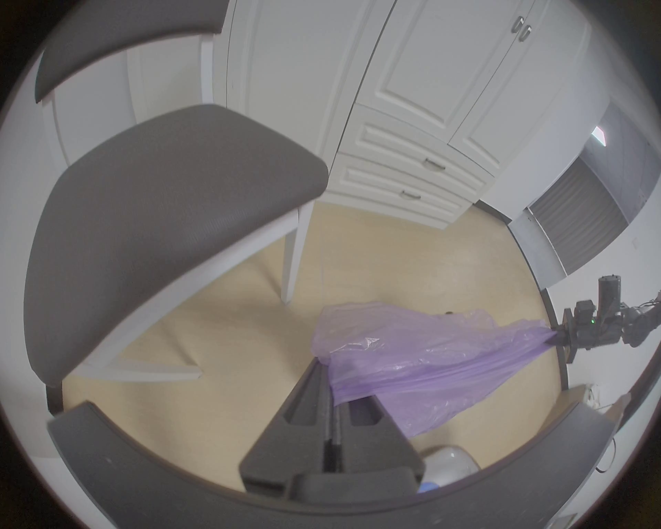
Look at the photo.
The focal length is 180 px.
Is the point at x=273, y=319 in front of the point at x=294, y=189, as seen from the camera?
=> No
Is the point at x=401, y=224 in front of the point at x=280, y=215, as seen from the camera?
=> No
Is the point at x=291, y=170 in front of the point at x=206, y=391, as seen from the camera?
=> Yes
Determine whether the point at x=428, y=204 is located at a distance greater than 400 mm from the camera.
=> Yes
